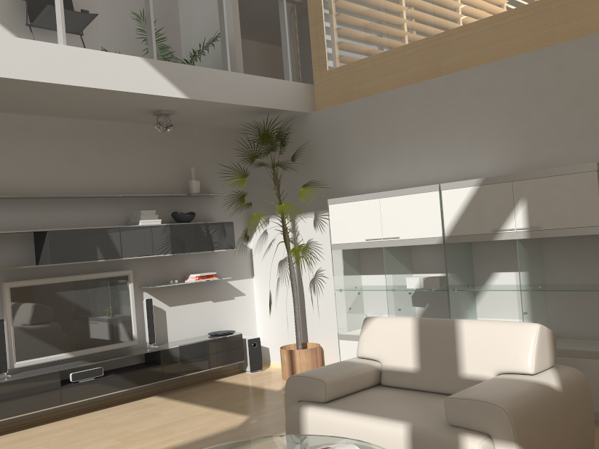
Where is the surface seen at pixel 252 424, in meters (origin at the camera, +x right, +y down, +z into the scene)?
(-0.36, 1.55, 4.97)

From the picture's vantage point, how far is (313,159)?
6.67 meters

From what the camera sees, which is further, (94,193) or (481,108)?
(94,193)

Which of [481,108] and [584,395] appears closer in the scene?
[584,395]

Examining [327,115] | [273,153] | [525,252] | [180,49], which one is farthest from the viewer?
[180,49]

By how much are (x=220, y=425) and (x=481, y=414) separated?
2541mm

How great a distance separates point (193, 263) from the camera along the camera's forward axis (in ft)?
22.5

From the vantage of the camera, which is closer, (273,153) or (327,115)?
(327,115)

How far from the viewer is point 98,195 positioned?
19.4ft

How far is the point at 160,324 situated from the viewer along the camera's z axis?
21.4 ft

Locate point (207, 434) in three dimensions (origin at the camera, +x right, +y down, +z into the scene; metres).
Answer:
(-0.70, 1.58, 4.81)

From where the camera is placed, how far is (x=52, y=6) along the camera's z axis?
5.36 m

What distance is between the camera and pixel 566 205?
4.45 m

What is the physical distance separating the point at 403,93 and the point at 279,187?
153 cm

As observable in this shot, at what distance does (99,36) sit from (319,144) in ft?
7.88

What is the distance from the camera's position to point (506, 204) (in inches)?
188

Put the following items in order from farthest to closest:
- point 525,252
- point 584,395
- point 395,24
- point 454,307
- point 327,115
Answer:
point 327,115
point 395,24
point 454,307
point 525,252
point 584,395

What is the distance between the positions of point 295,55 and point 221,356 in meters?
3.25

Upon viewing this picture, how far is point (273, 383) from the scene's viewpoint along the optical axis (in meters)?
6.36

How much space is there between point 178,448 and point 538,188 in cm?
313

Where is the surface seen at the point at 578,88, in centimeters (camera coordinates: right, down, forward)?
(203, -99, 476)

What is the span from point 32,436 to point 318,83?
4.25 m

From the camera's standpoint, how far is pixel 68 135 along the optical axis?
5.97 m
